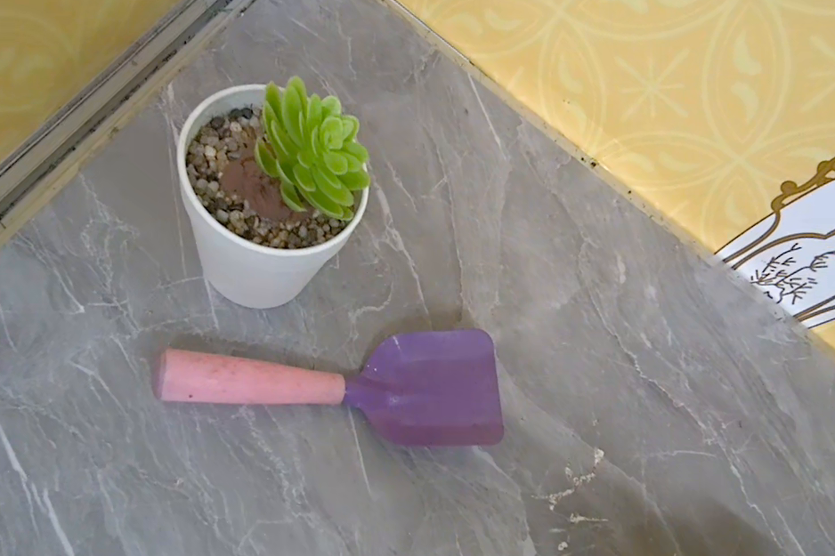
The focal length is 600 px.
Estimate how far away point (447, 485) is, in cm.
37.0
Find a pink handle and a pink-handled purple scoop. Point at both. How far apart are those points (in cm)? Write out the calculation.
Pink handle: pixel (197, 375), depth: about 30.3 cm
Pink-handled purple scoop: pixel (423, 390), depth: about 36.7 cm
Offset in the image plane: about 11.6 cm
Depth offset = 36.7 - 30.3 = 6.4 cm
Distance = sqrt(offset in the image plane^2 + depth offset^2) = sqrt(11.6^2 + 6.4^2) = 13.2 cm
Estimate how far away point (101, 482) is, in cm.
30.1
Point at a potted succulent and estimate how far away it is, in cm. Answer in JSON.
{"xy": [274, 157], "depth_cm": 27.3}
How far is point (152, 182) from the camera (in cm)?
36.1
